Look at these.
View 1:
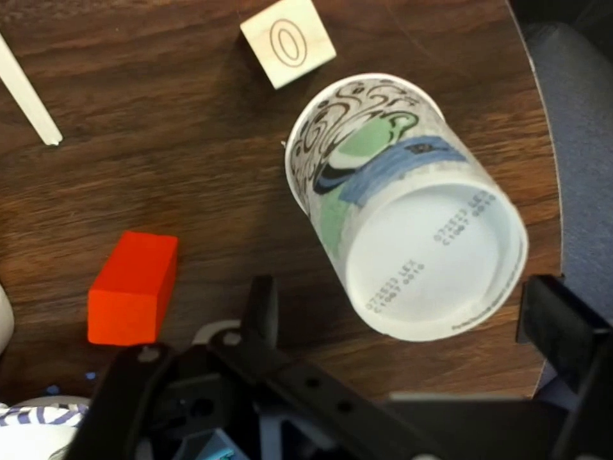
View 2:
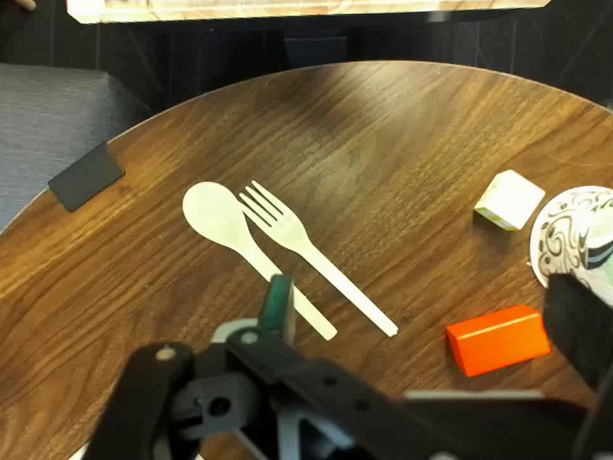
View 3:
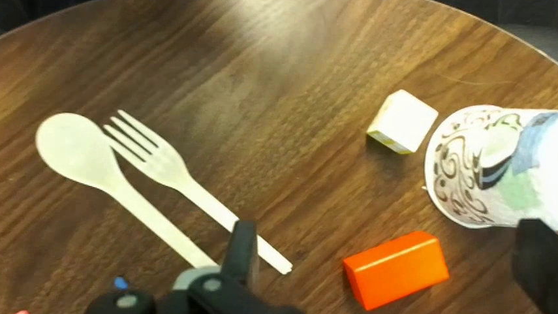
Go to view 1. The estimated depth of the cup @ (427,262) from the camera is 0.156m.
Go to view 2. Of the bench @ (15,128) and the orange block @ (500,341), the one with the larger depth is the bench.
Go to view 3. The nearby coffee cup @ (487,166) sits 0.270m from the camera.
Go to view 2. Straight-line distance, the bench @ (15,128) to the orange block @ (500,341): 0.840m.
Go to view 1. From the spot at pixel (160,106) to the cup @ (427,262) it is 0.153m.
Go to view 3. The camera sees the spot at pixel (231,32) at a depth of 0.316m.
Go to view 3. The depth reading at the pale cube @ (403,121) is 0.299m.
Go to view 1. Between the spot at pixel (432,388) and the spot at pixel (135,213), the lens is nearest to the spot at pixel (135,213).
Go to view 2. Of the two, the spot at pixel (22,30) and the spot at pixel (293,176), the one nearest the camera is the spot at pixel (293,176).
